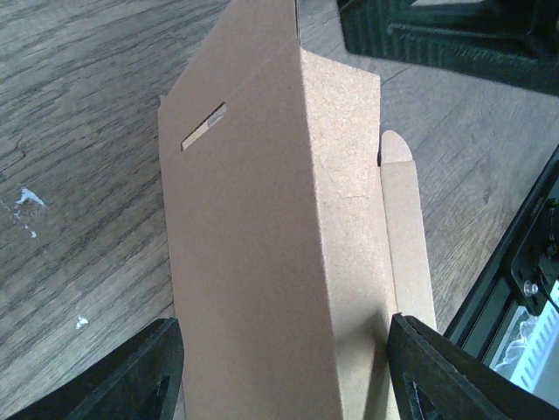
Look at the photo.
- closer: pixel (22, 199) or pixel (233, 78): Pixel (233, 78).
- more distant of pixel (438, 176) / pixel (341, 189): Pixel (438, 176).
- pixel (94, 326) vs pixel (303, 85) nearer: Pixel (303, 85).
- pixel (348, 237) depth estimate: 3.3 inches.
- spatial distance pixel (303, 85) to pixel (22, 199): 5.9 inches.
